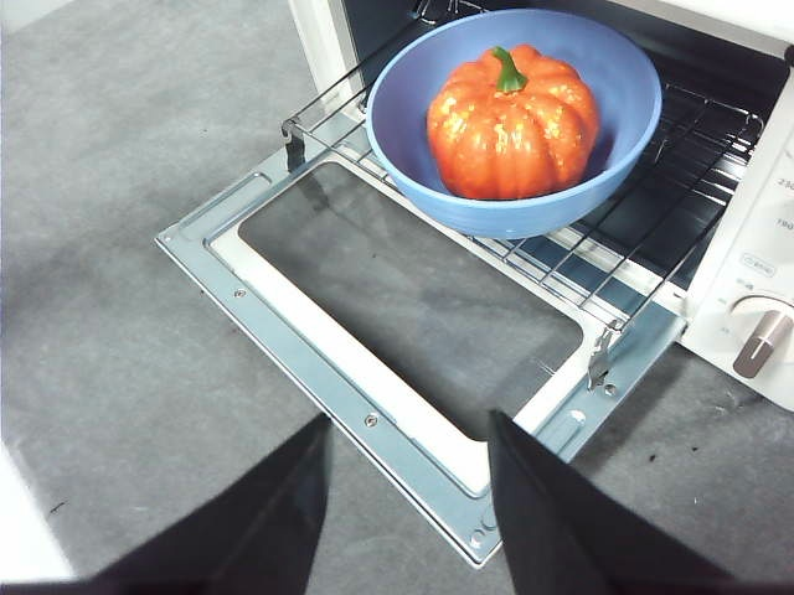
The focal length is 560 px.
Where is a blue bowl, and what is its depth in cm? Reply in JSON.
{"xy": [622, 77], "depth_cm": 27.0}
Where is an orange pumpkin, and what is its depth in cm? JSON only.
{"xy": [514, 114], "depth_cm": 25.0}
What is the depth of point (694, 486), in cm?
28.4
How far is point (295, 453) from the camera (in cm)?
10.1
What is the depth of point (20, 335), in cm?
39.9
